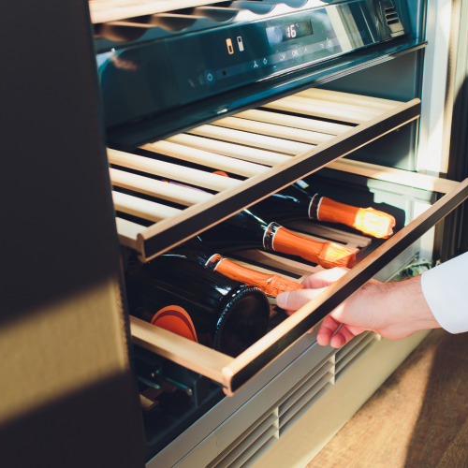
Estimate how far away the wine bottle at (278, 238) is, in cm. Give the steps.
Edges: (201, 234), (355, 259)
Physical size ≈ 31.7 cm
Size in the image = √((355 - 201)² + (259 - 234)²) = 156 px
Focal length ≈ 520 px
Distance from the camera = focal length × physical size / size in the image = 520 × 31.7 / 156 = 105.7 cm
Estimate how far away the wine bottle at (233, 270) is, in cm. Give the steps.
Edges: (179, 245), (293, 291)
Physical size ≈ 21.3 cm
Size in the image = √((293 - 179)² + (291 - 245)²) = 123 px
Distance from the camera = focal length × physical size / size in the image = 520 × 21.3 / 123 = 90.0 cm
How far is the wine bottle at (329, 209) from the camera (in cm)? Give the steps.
Edges: (257, 203), (395, 224)
Physical size ≈ 30.0 cm
Size in the image = √((395 - 257)² + (224 - 203)²) = 140 px
Distance from the camera = focal length × physical size / size in the image = 520 × 30.0 / 140 = 111.4 cm
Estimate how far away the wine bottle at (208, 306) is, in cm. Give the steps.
Edges: (127, 272), (266, 331)
Physical size ≈ 24.1 cm
Size in the image = √((266 - 127)² + (331 - 272)²) = 151 px
Distance from the camera = focal length × physical size / size in the image = 520 × 24.1 / 151 = 83.0 cm
